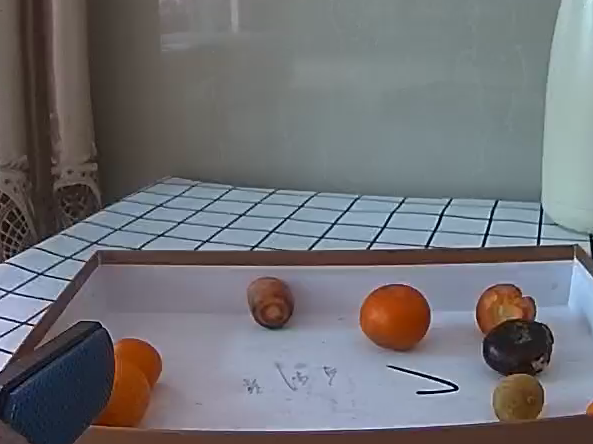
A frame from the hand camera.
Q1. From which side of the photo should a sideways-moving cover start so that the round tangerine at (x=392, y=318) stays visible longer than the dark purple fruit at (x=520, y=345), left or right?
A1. Right.

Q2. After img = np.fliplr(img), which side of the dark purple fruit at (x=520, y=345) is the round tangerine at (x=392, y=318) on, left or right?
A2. Right.

